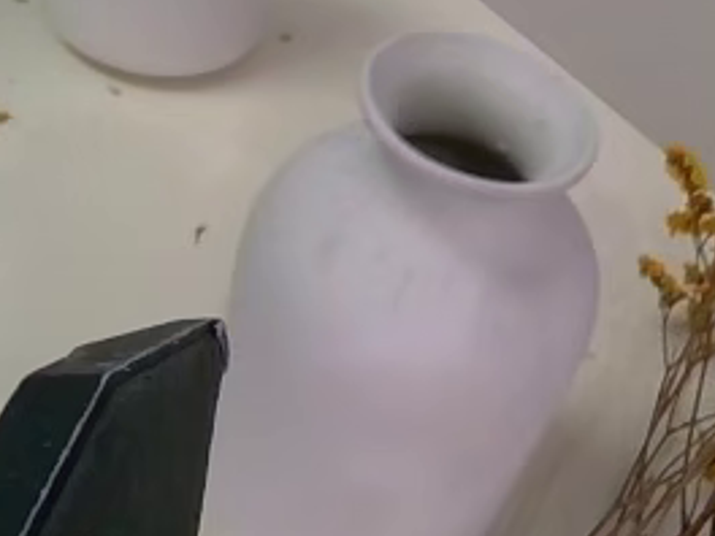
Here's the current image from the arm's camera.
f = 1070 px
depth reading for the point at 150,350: 3 in
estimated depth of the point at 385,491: 9 in
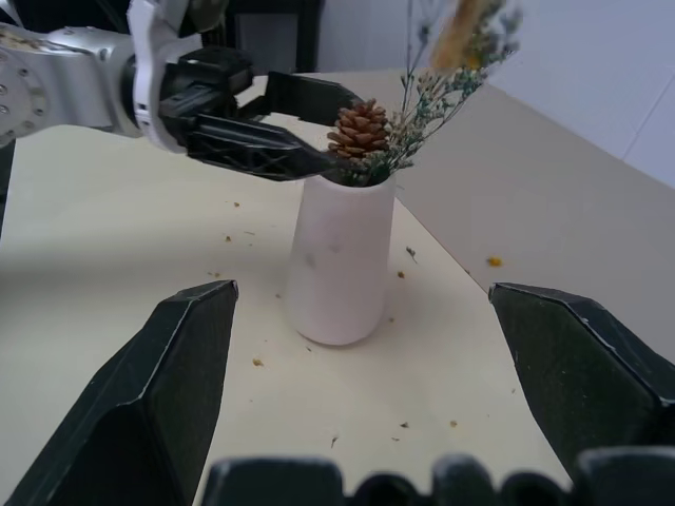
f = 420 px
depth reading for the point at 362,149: 10 in
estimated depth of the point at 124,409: 2 in
